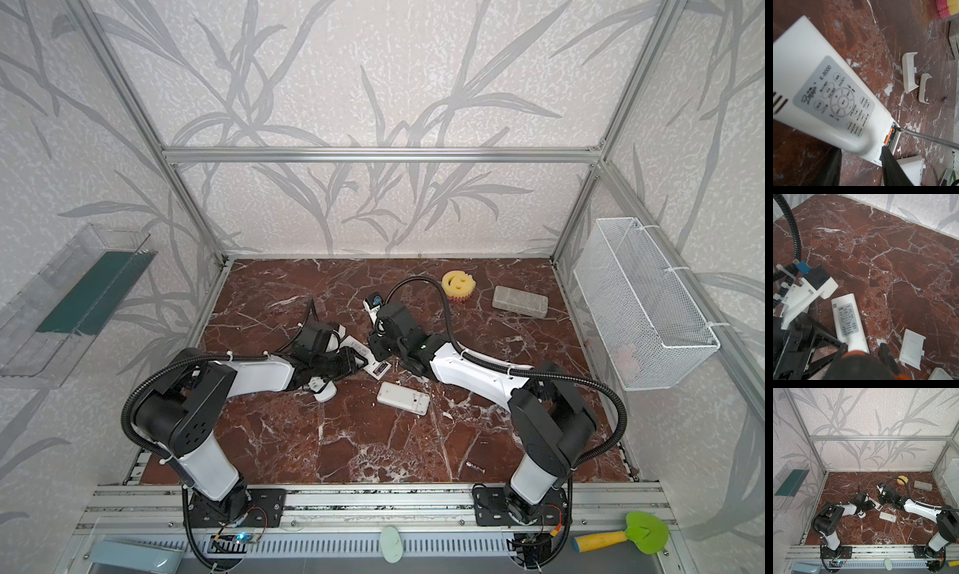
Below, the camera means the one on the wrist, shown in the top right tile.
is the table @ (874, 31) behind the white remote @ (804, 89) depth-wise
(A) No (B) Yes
B
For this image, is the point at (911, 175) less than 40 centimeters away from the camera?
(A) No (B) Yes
B
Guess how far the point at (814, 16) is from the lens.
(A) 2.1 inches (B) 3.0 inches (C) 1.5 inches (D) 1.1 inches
B
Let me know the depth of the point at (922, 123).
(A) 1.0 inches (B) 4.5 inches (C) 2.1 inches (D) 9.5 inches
D
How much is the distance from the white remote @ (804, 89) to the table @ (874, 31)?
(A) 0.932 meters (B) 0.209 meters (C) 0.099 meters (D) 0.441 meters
C
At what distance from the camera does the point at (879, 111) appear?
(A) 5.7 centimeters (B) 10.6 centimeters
B
